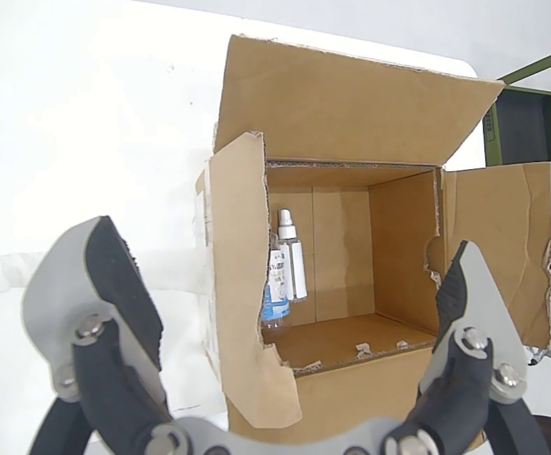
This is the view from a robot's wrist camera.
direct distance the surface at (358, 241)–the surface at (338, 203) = 3 inches
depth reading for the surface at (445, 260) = 17 inches
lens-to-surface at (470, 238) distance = 16 inches
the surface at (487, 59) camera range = 61 inches
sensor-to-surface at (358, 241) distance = 22 inches
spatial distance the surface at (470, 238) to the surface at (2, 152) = 24 inches
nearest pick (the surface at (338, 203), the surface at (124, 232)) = The surface at (124, 232)
